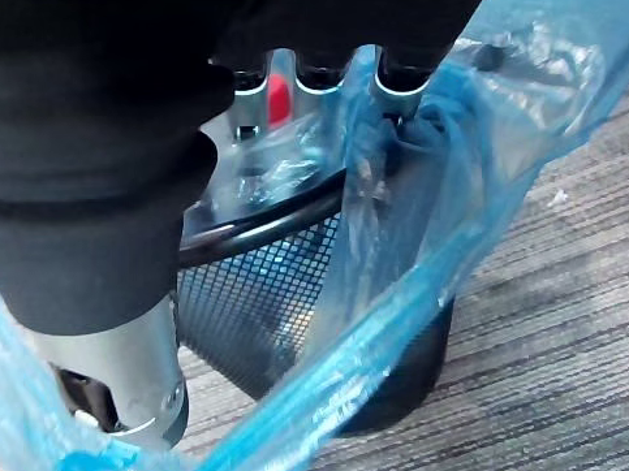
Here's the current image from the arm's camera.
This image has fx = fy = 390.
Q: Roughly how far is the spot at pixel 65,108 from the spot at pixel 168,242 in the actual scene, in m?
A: 0.033 m.
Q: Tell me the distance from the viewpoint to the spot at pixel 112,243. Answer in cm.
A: 6.8 cm.
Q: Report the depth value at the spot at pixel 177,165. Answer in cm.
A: 6.8 cm.
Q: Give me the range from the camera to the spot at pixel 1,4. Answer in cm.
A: 4.1 cm.
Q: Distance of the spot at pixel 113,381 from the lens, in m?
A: 0.092 m.
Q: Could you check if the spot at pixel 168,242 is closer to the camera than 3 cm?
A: No.
